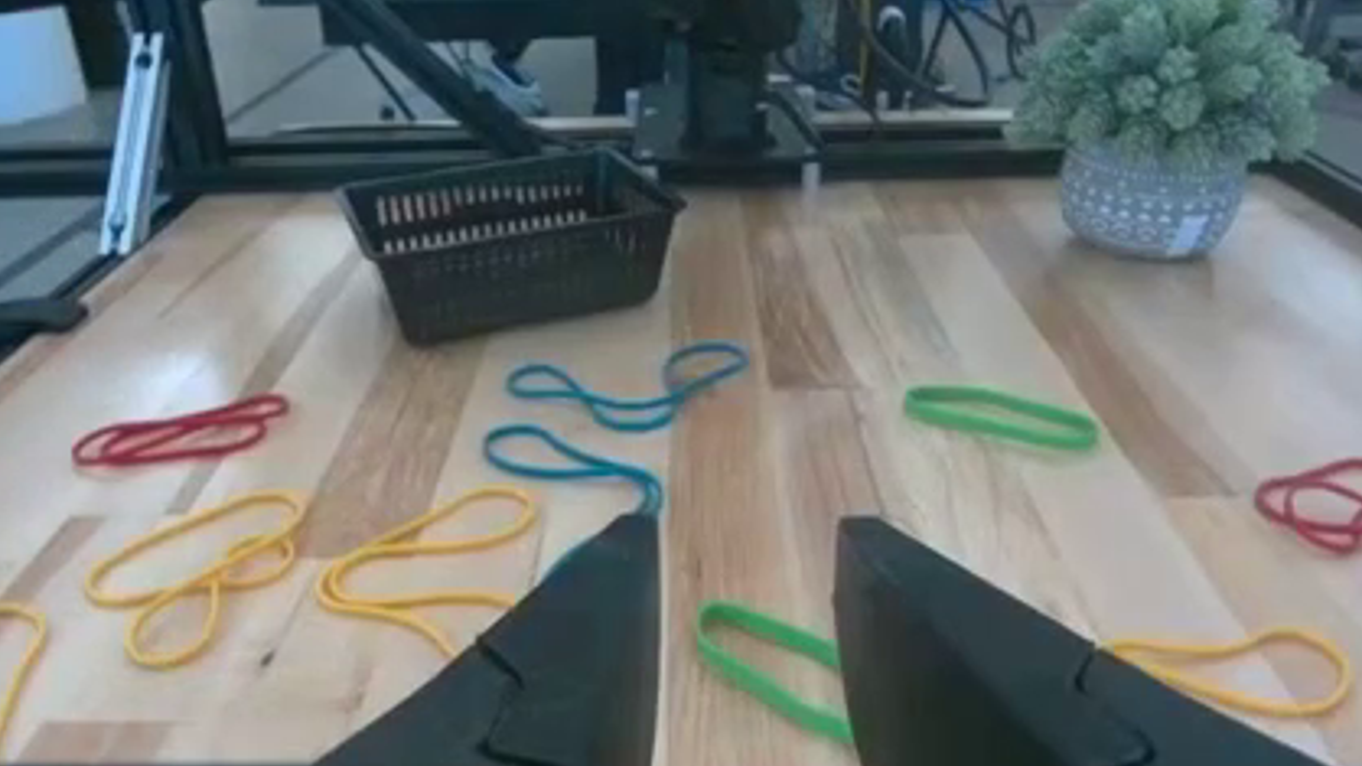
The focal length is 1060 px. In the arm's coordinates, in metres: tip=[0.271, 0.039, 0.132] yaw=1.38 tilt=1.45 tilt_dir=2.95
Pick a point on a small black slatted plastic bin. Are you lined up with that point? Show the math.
Small black slatted plastic bin: at (509, 239)
Where the gripper would land if lowered vertically: below the picture
Gap right in the picture ~ -0.076 m
Gap up in the picture ~ 0.375 m
Picture right, in the arm's axes = (cos(yaw), sin(yaw)) = (cos(1.38), sin(1.38)) = (0.190, 0.982)
Picture up, in the arm's axes = (-sin(yaw), cos(yaw)) = (-0.982, 0.190)
Move = gap right * picture right + gap up * picture up = -0.076 * (0.190, 0.982) + 0.375 * (-0.982, 0.190) = (-0.383, -0.003) m
Target = tip + move = (0.271, 0.039) + (-0.383, -0.003) = (-0.112, 0.036) m
Distance to move = sqrt((-0.383)**2 + (-0.003)**2) = 0.383 m
Lined up (within 0.02 m)? 0.383 >= 0.02, so no
